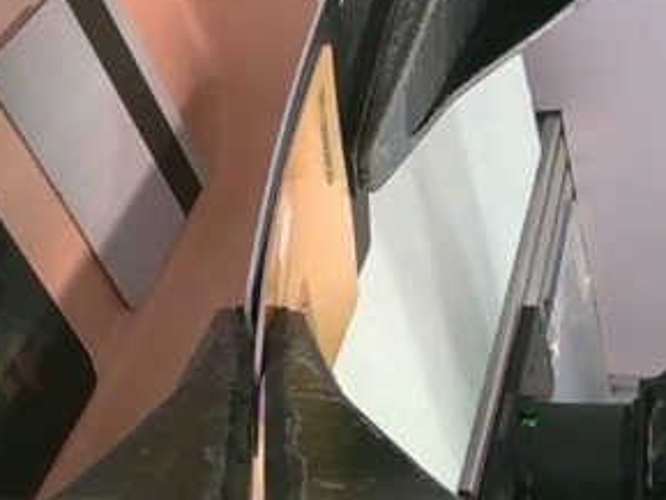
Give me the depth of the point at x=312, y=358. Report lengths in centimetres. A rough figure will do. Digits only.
12
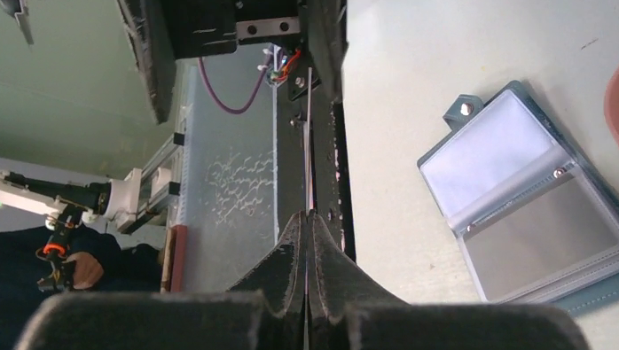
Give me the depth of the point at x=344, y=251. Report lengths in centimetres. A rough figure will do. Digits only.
40
